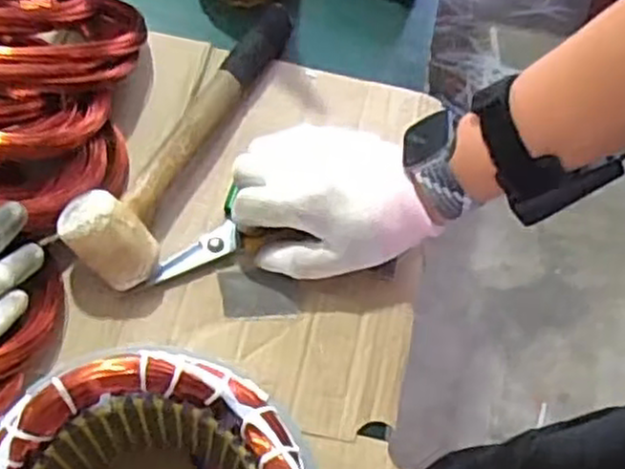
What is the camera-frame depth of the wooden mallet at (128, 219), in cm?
51.1
